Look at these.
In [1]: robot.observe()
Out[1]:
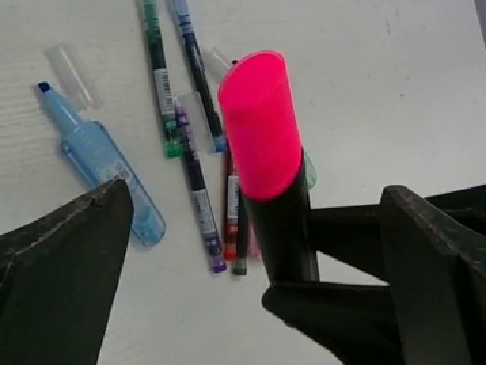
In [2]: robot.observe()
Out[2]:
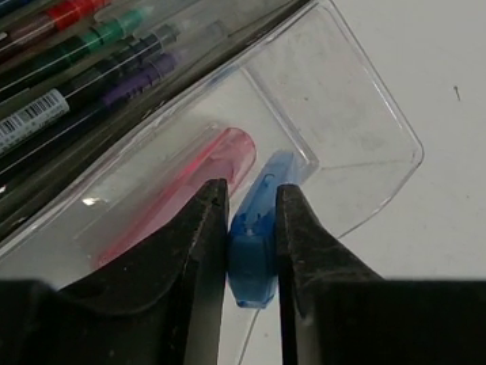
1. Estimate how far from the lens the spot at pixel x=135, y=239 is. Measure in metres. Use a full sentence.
The photo places the spot at pixel x=135, y=239 at a depth of 0.212 m.
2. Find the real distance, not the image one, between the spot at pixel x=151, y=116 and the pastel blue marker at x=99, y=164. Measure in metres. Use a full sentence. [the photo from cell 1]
The actual distance between the spot at pixel x=151, y=116 and the pastel blue marker at x=99, y=164 is close to 0.053 m.
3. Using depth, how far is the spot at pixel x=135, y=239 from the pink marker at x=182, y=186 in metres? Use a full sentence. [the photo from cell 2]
The 3D distance between the spot at pixel x=135, y=239 and the pink marker at x=182, y=186 comes to 0.028 m.
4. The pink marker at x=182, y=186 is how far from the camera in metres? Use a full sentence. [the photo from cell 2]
The pink marker at x=182, y=186 has a depth from the camera of 0.222 m.
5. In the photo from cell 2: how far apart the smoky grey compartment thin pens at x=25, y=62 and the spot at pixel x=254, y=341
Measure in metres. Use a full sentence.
The distance from the smoky grey compartment thin pens at x=25, y=62 to the spot at pixel x=254, y=341 is 0.152 m.
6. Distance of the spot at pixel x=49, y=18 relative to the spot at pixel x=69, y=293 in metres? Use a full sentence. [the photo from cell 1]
The vector from the spot at pixel x=69, y=293 to the spot at pixel x=49, y=18 has a length of 0.245 m.
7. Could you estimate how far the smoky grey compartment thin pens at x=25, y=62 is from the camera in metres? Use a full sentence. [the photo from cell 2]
The scene depth at the smoky grey compartment thin pens at x=25, y=62 is 0.197 m.
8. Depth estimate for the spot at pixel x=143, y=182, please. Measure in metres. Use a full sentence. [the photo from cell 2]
Relative to the camera, the spot at pixel x=143, y=182 sits at a depth of 0.224 m.
